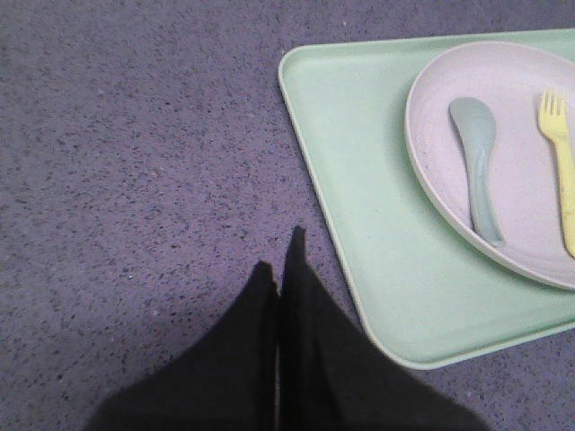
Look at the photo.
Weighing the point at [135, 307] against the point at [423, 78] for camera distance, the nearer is the point at [135, 307].
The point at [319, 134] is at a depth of 34.4 cm.
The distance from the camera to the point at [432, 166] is 34.4 cm.
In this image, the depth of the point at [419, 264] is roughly 30.2 cm.
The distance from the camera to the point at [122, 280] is 26.5 cm.
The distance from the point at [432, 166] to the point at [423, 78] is 7.3 cm.
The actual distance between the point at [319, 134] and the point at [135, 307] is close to 18.2 cm.
